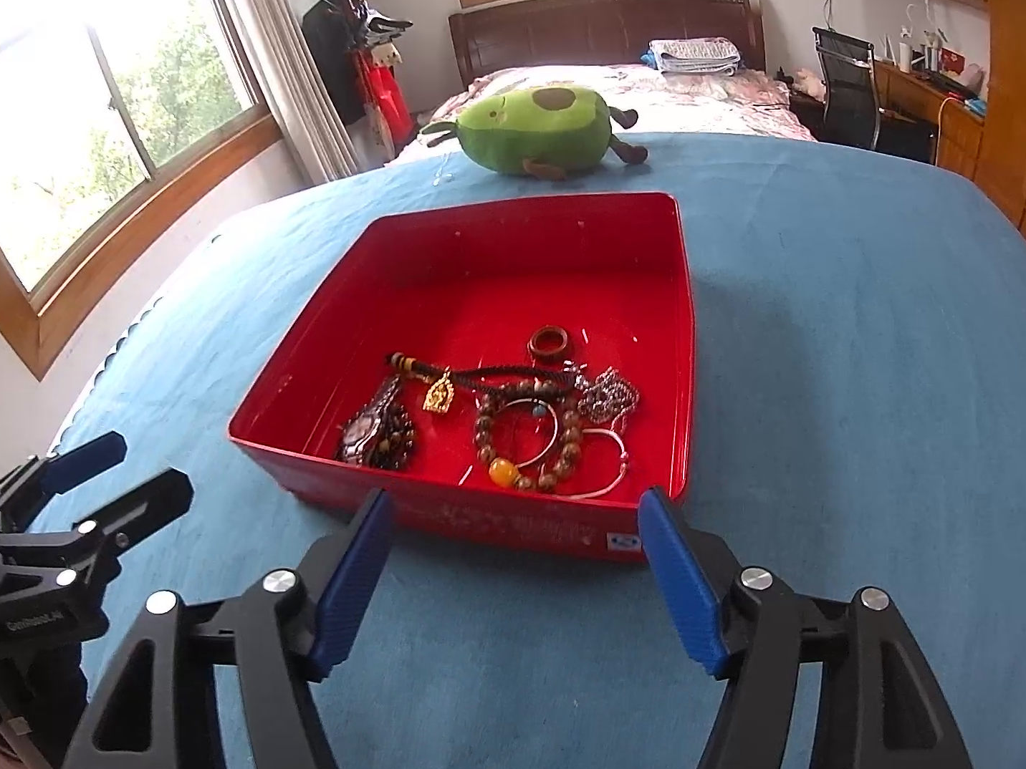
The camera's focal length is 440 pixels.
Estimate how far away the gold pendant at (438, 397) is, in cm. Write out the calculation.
Real span ~ 3.0 cm
Edges: (434, 413), (448, 370)
Span in the image = sqrt((448 - 434)**2 + (413 - 370)**2) = 45 px
Distance from the camera = focal length * real span / span in the image = 440 * 3.0 / 45 = 29.3 cm
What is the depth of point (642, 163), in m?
0.458
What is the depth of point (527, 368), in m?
0.284
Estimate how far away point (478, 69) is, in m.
2.196
